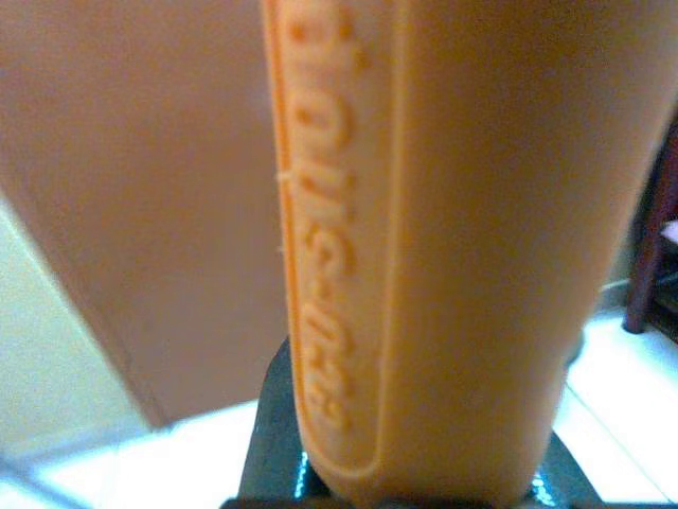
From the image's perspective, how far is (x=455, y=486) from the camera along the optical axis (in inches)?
2.58

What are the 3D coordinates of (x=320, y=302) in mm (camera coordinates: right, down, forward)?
(-4, 7, 62)

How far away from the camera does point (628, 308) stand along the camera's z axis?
41.44 inches

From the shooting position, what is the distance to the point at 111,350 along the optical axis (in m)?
0.942

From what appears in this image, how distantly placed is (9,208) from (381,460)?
3.091 ft

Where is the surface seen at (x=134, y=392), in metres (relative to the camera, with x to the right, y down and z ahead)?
(-0.501, 0.329, 1.009)

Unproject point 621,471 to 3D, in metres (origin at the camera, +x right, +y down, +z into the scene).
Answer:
(0.524, 0.415, 0.816)

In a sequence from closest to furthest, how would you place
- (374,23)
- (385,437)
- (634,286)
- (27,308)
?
(374,23) → (385,437) → (27,308) → (634,286)

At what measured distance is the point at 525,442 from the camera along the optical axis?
0.064 m

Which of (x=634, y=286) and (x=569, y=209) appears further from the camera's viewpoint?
(x=634, y=286)

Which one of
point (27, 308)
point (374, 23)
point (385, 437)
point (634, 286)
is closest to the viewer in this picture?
point (374, 23)

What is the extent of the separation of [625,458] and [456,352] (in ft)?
3.336

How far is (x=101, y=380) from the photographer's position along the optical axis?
3.200 feet

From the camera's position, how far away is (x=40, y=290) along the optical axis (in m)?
0.852

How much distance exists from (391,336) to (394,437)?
0.057ft

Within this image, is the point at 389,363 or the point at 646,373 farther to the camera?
the point at 646,373

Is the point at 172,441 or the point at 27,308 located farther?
the point at 172,441

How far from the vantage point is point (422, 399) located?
6.0 cm

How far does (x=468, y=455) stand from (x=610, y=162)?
4.4 cm

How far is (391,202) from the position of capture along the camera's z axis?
5.1 cm

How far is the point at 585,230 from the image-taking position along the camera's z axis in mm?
50

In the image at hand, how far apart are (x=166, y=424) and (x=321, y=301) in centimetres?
119.3

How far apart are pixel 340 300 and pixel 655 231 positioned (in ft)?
3.577
